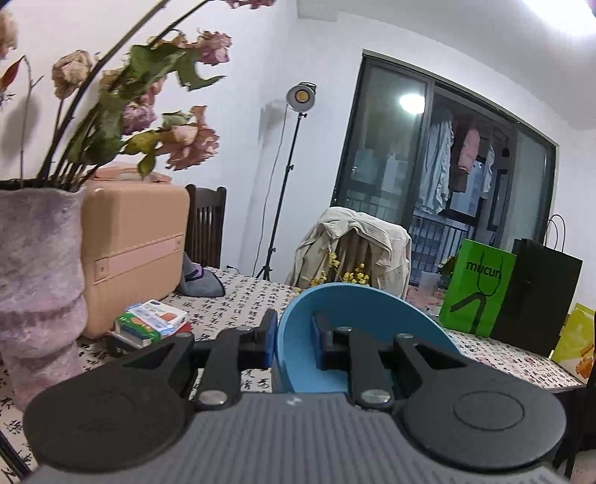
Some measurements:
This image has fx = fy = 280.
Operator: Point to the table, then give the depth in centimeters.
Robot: <246, 298>, 69 cm
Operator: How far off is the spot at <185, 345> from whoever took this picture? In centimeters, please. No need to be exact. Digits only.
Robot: 9
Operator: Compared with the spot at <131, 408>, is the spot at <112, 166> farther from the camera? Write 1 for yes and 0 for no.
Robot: 1
